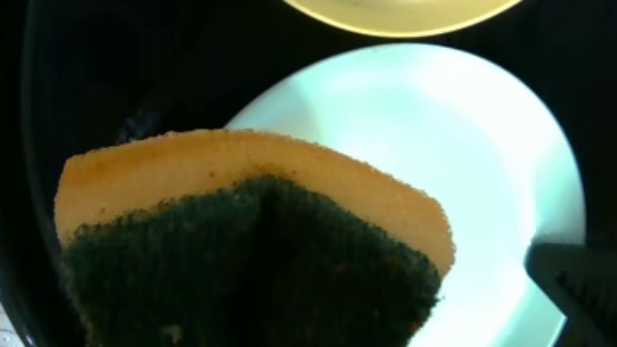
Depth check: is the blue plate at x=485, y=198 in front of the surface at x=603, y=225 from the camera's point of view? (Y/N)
Y.
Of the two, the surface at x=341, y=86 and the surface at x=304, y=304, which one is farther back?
The surface at x=341, y=86.
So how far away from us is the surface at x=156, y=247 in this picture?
61 mm.
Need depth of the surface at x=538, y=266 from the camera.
236 mm.
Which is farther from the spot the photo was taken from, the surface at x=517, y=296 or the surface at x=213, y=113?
The surface at x=517, y=296.
